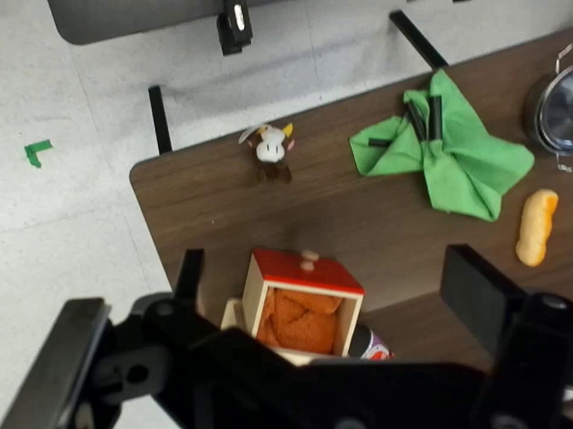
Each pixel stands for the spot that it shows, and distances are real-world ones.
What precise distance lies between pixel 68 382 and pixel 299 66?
1.240m

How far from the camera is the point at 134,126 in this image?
1.165 meters

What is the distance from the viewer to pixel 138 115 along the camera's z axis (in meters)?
1.161

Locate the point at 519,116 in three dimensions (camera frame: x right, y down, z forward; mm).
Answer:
(280, -119, 554)

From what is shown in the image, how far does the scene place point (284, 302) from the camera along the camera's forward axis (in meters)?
0.527

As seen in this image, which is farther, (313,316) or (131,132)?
(131,132)

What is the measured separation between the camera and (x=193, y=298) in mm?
122

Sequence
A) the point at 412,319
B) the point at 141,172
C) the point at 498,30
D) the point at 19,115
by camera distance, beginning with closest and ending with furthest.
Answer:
the point at 141,172 < the point at 412,319 < the point at 19,115 < the point at 498,30

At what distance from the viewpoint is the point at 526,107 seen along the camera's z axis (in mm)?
551

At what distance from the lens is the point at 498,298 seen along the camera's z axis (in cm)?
13.2

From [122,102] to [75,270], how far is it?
0.507m

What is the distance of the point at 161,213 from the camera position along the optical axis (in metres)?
0.525

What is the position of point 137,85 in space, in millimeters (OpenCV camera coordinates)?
(-398, -346, 1145)

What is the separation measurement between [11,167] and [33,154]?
0.234ft

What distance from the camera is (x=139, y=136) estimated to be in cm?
117.4

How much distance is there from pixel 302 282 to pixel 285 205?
10.5 centimetres

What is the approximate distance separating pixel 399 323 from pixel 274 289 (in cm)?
20.5

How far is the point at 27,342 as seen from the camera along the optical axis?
128.0cm

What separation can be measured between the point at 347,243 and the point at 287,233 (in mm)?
79

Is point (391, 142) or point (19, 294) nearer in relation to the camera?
point (391, 142)

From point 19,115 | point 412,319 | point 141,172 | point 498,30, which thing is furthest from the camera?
point 498,30

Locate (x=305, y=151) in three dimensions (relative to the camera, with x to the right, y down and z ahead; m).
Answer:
(0.022, -0.076, 0.527)
